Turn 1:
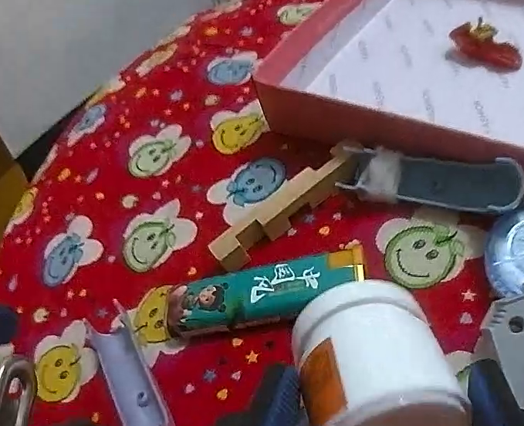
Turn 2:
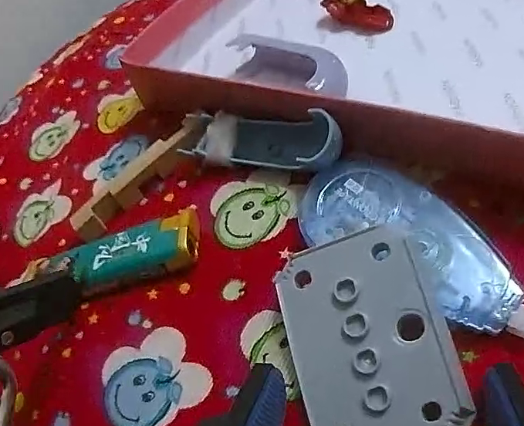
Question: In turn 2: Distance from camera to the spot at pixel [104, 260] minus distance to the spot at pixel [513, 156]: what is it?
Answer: ~4.8 cm

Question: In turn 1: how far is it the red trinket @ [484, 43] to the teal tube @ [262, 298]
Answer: ~17.2 cm

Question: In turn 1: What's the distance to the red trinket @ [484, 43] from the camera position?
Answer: ~21.7 cm

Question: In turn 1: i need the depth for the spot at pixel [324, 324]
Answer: ~12.0 cm

